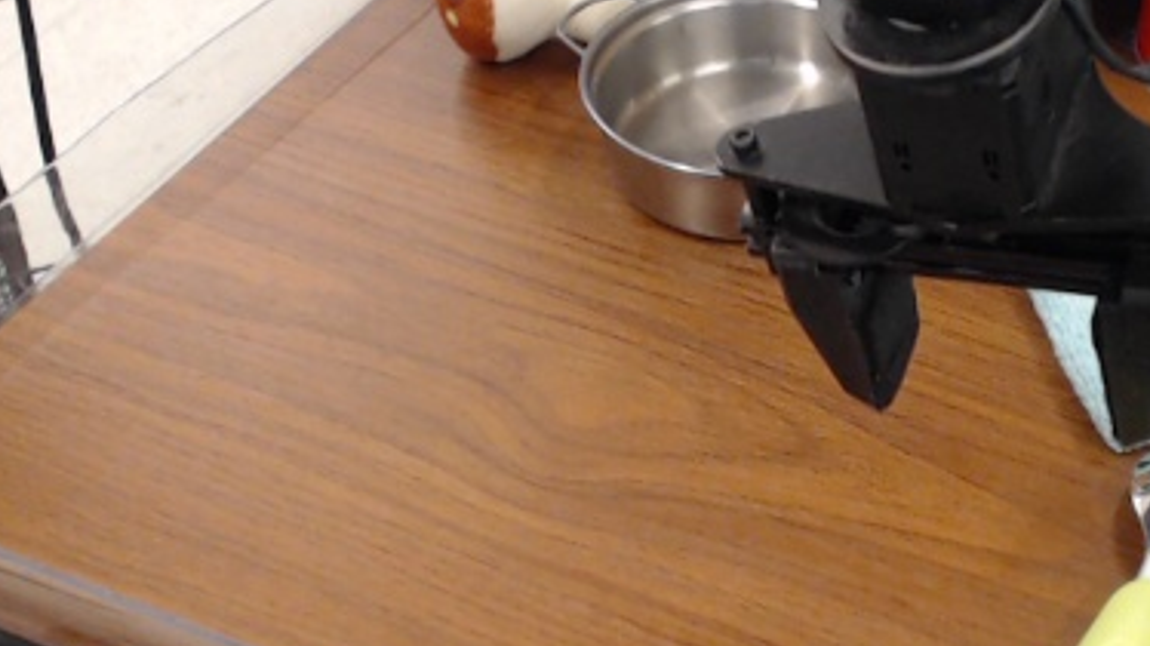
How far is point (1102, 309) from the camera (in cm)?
33.8
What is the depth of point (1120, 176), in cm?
33.1
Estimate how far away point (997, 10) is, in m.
0.293
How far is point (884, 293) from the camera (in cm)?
38.1
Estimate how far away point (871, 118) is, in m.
0.319
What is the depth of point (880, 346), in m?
0.384
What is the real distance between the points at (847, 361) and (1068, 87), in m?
0.075
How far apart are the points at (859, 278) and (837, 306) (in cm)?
0.8
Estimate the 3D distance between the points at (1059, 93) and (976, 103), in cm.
3.0
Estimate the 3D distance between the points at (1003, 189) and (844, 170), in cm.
3.5
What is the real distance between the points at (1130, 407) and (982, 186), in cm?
6.3
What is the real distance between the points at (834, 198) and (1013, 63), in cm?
5.8
